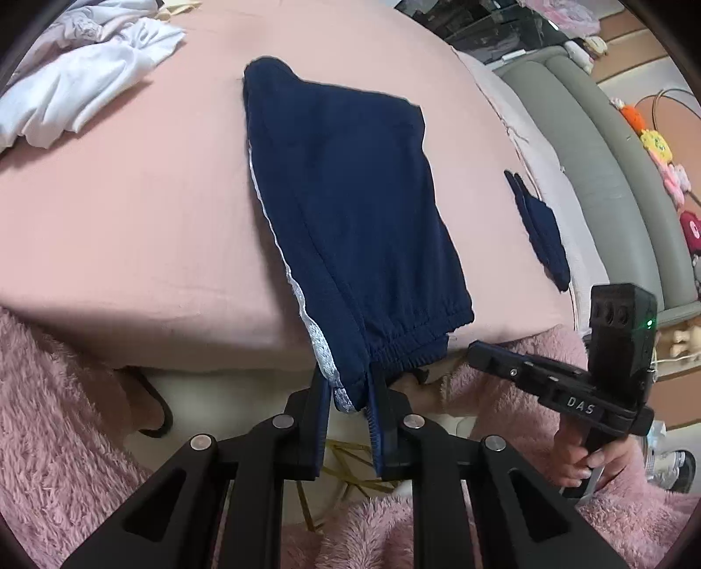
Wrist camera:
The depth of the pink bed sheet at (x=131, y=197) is twelve centimetres.
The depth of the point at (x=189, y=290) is fourteen centimetres.
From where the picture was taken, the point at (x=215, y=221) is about fifteen centimetres away.
